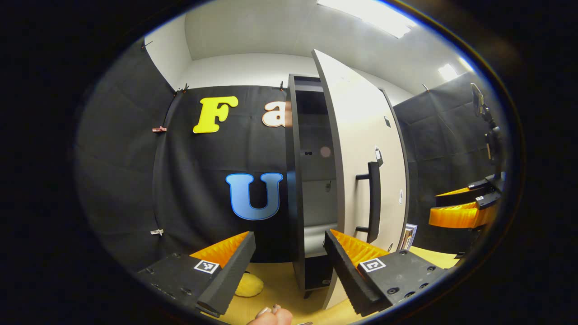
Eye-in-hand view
depth from camera for pixel (340,265)
(Unit: meters) Leave out the unit.

0.078

depth from camera for pixel (267,88)
(Unit: meters) Leave out the unit.

0.950

depth from camera for pixel (199,217)
(Unit: meters) Leave out the unit.

0.684

depth from camera for pixel (256,148)
(Unit: meters) Leave out the unit.

0.825

depth from camera for pixel (178,191)
(Unit: meters) Leave out the unit.

0.678

depth from camera for pixel (326,131)
(Unit: meters) Leave out the unit.

0.685

Is pixel (264,72) in excess of 0.46 m from the lens? Return a boolean.

true

